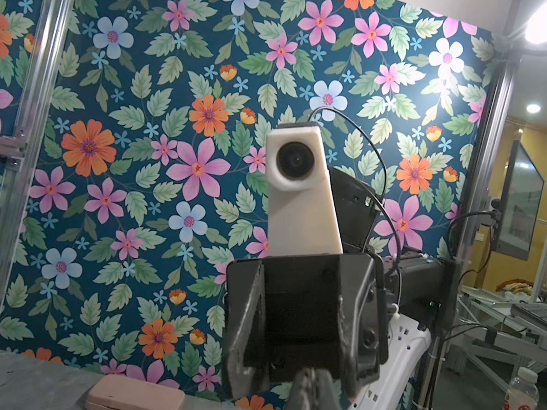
Query: Hey, which is nearer the camera, the spot at column 49, row 95 or the pink case at pixel column 135, row 400?
Result: The pink case at pixel column 135, row 400, by the look of it.
Query: Can you tell how far the spot at column 313, row 309 is from the camera in cm?
Result: Looks like 17.4 cm.
Query: I'd like the distance from the camera to the spot at column 102, row 145. I need it in cm.
Result: I'd estimate 77.7 cm.
Query: The spot at column 338, row 286 or the spot at column 138, row 338, farther from camera?
Result: The spot at column 138, row 338, by depth.
Query: Depth estimate for the spot at column 83, row 91, please. I need it in cm.
Result: Looks like 77.8 cm.
